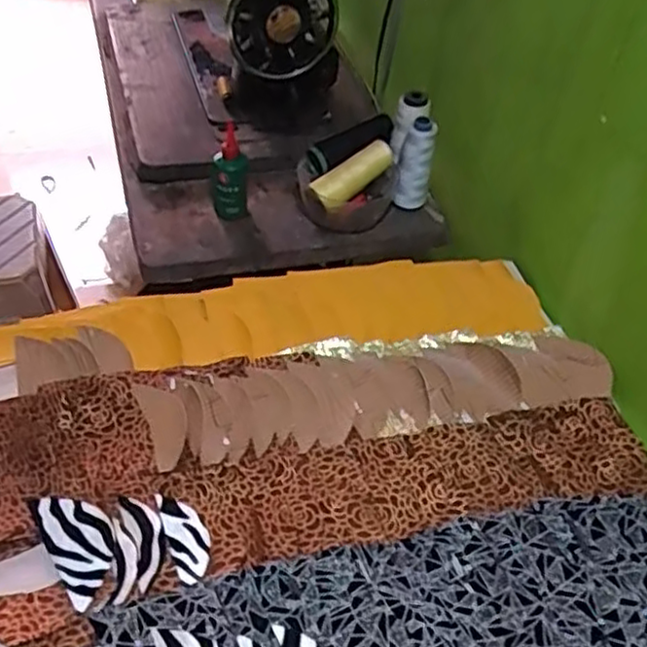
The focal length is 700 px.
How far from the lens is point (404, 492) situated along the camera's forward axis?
60.8 cm

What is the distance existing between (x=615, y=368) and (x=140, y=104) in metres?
0.744

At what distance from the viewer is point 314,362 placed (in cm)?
70.1

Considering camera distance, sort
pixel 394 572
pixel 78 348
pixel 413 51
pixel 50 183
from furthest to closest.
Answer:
1. pixel 50 183
2. pixel 413 51
3. pixel 78 348
4. pixel 394 572

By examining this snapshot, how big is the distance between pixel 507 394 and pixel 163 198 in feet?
1.663

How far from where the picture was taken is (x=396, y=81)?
1111mm

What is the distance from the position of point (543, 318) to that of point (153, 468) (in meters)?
0.459

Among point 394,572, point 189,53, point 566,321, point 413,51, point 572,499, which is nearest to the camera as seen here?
point 394,572

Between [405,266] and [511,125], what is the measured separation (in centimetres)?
22.6

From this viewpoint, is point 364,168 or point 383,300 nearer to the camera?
point 383,300

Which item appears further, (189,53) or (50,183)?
(50,183)

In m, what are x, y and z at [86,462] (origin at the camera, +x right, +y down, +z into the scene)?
(-0.210, 0.123, 0.603)

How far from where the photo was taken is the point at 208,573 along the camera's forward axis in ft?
1.782

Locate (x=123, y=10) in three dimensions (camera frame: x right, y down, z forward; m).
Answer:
(-0.365, -0.568, 1.286)

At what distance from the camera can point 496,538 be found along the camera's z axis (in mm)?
571

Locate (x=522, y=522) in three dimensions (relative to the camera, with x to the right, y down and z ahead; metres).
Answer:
(0.166, 0.166, 0.586)

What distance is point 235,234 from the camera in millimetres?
869

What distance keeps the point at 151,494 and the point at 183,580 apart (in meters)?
0.081

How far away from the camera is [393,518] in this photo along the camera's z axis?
59.2 cm

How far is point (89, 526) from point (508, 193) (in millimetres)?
619

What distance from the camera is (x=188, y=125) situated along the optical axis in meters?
0.958

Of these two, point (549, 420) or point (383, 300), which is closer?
point (549, 420)

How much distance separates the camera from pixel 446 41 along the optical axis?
3.208ft
